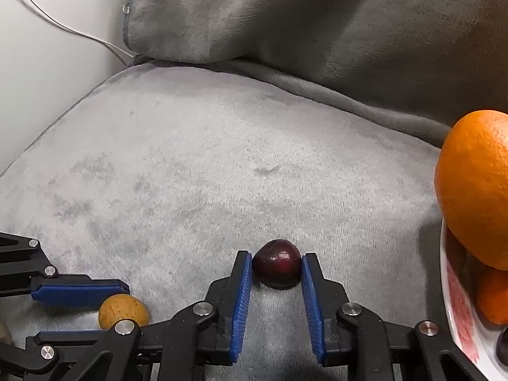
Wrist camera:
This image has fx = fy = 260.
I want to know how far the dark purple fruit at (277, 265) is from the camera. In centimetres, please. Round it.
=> roughly 12 cm
